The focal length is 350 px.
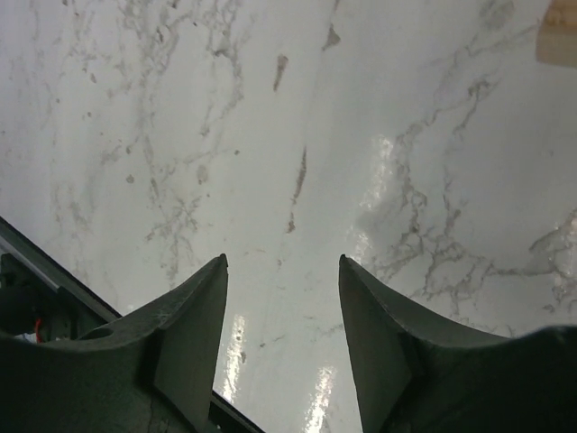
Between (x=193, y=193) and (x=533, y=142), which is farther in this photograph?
(x=193, y=193)

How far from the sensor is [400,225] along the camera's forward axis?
18.2 cm

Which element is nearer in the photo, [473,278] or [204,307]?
[204,307]

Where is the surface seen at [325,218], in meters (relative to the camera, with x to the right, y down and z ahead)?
(0.023, 0.001, 0.206)

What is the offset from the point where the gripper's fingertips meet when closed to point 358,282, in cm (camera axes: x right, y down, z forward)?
(2.5, 0.0, -3.7)

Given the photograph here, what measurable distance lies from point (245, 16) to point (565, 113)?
0.180 metres

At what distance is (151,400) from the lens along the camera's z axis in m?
0.067

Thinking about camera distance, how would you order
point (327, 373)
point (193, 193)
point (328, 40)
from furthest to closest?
point (193, 193) → point (327, 373) → point (328, 40)

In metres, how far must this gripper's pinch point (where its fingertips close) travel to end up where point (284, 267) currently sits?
0.079

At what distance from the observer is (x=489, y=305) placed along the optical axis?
0.163 metres

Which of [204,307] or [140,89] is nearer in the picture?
[204,307]

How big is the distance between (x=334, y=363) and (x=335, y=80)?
0.541ft

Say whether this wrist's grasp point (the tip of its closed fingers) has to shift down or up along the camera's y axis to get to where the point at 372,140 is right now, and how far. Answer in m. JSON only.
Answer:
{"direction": "up", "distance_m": 0.061}

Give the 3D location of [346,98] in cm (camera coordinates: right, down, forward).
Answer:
(3.2, -6.4, 19.0)

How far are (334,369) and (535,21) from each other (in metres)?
0.200

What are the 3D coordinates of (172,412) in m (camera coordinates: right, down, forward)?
(-0.026, 0.044, 0.079)

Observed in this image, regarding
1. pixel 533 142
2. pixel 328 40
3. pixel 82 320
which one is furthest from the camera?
pixel 82 320

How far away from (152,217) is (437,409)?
27.9 cm

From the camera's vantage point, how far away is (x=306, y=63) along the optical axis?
0.200 meters

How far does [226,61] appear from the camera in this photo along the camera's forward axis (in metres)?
0.233

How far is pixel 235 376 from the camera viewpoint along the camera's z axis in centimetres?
26.6

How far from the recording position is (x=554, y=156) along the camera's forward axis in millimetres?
143

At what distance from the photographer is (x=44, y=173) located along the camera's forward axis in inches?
15.96

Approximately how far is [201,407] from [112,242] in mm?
279

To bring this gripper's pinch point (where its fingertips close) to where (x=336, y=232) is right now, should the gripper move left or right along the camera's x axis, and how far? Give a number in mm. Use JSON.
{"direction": "right", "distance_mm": 31}

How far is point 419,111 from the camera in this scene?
0.557ft

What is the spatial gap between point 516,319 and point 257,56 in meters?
0.200
